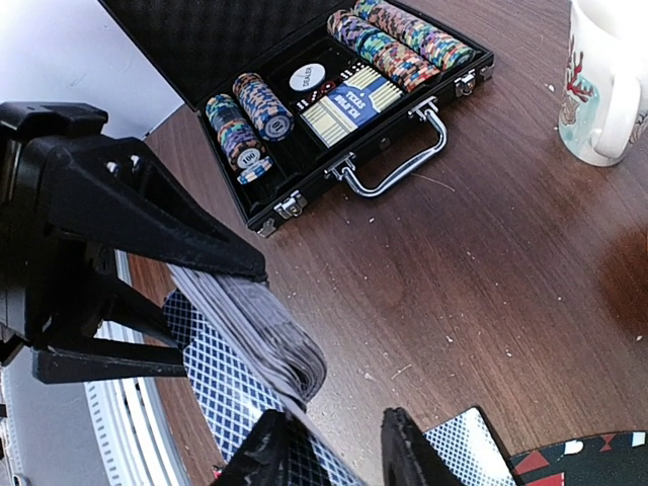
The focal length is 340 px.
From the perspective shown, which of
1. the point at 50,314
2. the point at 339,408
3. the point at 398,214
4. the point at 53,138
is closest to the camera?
the point at 53,138

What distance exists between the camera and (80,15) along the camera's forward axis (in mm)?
346

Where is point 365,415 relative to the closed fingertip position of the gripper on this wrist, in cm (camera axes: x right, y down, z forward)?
(2.6, 8.1, 15.0)

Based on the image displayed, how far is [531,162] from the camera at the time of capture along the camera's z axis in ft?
0.86

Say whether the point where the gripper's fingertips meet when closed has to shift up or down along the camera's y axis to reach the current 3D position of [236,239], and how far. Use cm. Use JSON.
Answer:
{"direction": "up", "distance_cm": 5.5}

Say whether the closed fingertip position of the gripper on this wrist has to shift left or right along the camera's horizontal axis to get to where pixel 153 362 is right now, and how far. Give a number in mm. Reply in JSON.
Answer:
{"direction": "left", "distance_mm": 67}

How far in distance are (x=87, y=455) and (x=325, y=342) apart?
38.1cm

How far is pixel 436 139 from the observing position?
0.999 feet

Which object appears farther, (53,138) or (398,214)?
(398,214)

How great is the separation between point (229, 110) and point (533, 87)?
334 mm

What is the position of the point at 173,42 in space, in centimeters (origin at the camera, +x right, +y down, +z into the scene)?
(-19.1, -24.4, 34.7)

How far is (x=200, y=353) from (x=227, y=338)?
3.0cm

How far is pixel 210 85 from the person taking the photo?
396mm

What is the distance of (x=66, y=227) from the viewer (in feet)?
0.26

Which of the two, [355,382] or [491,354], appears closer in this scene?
[491,354]

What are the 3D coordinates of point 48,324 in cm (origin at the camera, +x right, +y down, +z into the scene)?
(-10.7, 3.2, 9.8)

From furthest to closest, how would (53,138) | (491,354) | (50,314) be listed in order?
(491,354)
(50,314)
(53,138)

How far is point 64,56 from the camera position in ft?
1.24

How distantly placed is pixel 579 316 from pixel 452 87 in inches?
9.09

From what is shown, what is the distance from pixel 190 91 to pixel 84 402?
17.31 inches

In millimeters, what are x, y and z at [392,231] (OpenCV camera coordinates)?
(54, -7, 290)

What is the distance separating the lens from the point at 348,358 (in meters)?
0.26

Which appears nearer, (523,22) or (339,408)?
(339,408)

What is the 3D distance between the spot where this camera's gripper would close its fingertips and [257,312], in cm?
4.1

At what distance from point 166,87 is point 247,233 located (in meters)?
0.36

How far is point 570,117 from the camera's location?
0.735ft

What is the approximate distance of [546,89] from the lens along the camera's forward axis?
28.1 centimetres
